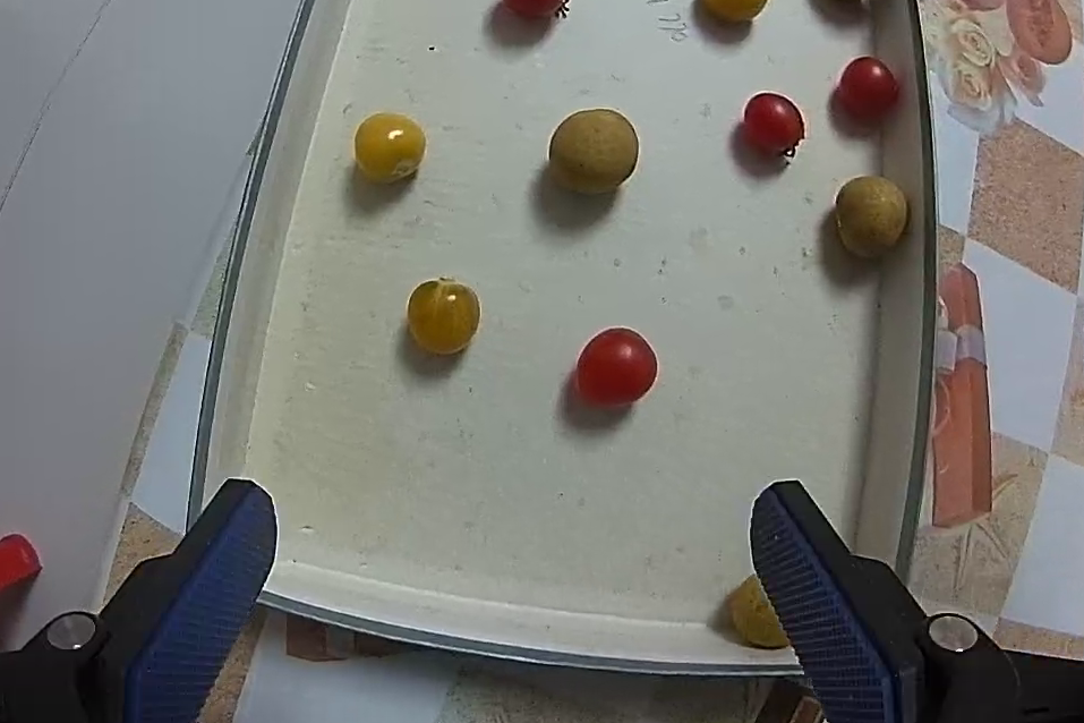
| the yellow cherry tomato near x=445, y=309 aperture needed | 2.1 centimeters |
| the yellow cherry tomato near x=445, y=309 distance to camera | 20.3 centimeters |
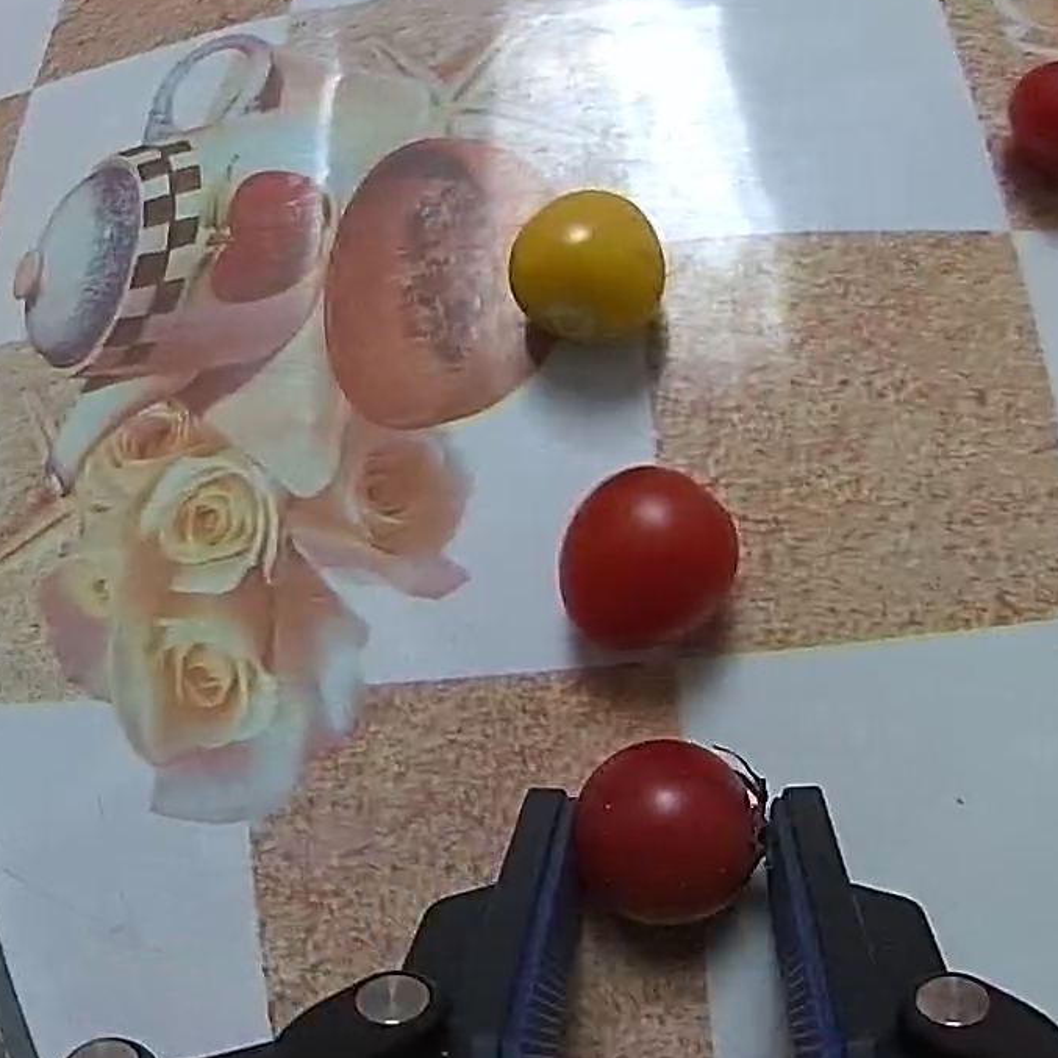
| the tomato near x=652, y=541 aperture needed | 2.4 centimeters |
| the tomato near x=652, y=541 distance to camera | 11.9 centimeters |
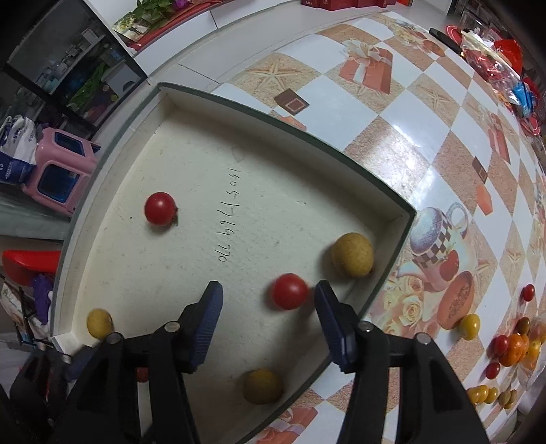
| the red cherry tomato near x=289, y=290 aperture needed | 2.1 centimeters |
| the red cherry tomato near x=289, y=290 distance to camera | 11.3 centimeters |
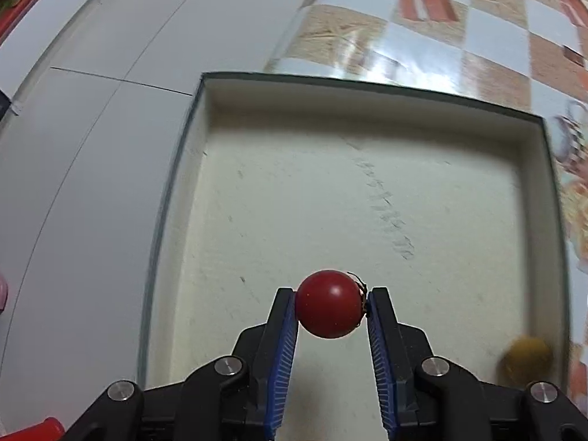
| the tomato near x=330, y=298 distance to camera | 10.9 centimeters |
